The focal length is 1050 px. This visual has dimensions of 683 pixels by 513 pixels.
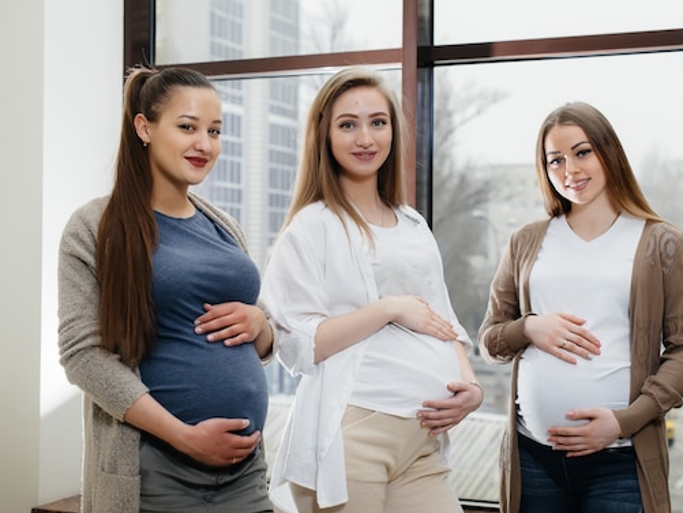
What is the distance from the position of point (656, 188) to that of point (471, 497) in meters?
1.08

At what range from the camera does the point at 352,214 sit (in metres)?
2.13

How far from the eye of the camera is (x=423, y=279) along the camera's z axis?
2.17m

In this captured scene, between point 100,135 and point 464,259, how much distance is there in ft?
4.12

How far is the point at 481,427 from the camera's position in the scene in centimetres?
318

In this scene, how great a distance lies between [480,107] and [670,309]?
124 cm

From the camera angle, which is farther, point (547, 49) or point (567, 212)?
point (547, 49)

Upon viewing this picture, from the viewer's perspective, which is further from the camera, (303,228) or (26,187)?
(26,187)

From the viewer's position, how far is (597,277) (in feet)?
7.06

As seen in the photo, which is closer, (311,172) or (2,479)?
(311,172)

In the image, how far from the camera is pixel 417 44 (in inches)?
125

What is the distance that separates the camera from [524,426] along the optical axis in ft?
7.32

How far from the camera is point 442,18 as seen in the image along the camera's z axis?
326 cm

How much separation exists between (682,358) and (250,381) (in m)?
0.87

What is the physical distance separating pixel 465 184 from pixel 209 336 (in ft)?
5.01

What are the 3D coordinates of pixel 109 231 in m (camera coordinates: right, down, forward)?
(-0.41, -0.04, 1.84)

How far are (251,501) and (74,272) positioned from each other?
1.72 ft

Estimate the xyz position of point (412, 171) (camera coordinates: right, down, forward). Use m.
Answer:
(0.21, -0.26, 3.17)

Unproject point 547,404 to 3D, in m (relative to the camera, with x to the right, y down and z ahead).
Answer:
(0.42, 0.30, 2.15)

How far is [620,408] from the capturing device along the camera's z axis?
2.12m

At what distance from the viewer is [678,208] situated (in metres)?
2.99
